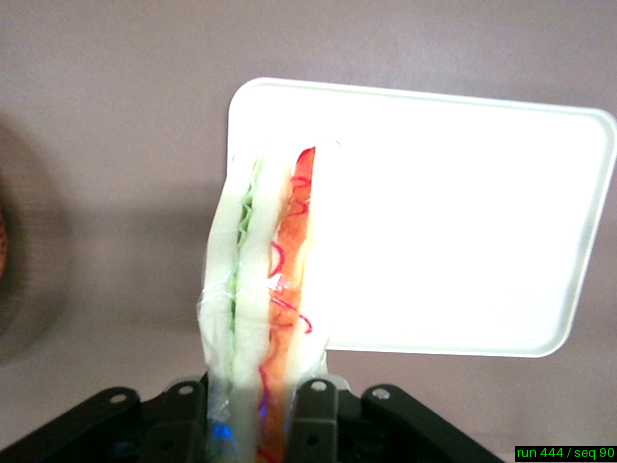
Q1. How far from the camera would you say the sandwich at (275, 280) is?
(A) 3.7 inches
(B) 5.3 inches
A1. B

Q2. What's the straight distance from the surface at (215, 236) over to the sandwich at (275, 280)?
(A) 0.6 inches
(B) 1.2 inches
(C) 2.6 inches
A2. B

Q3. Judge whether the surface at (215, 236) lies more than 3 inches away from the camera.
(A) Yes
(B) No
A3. A

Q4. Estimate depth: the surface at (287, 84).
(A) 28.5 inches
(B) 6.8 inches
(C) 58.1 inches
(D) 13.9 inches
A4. D

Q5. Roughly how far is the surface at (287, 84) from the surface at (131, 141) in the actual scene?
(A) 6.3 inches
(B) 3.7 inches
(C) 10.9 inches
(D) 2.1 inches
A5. A

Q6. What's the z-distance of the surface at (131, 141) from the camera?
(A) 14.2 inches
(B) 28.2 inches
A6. A

